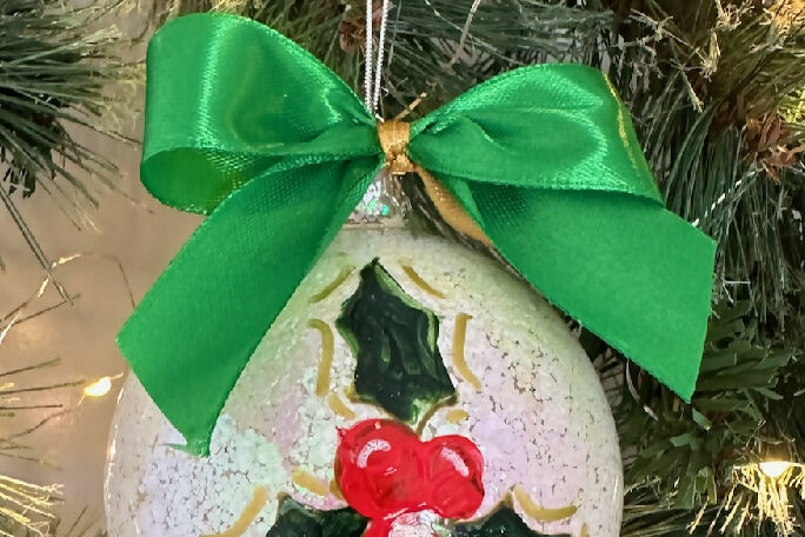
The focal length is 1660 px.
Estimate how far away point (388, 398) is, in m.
0.246
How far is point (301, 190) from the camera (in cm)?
25.6
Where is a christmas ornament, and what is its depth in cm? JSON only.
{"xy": [383, 386], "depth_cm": 24.7}
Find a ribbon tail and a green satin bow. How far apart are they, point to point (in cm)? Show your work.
Ribbon tail: at (233, 289), depth: about 24.8 cm
Green satin bow: at (330, 156), depth: about 25.1 cm
Offset in the image plane: about 2.5 cm
Depth offset = 25.1 - 24.8 = 0.3 cm
Distance = sqrt(offset in the image plane^2 + depth offset^2) = sqrt(2.5^2 + 0.3^2) = 2.5 cm
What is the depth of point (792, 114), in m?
0.285
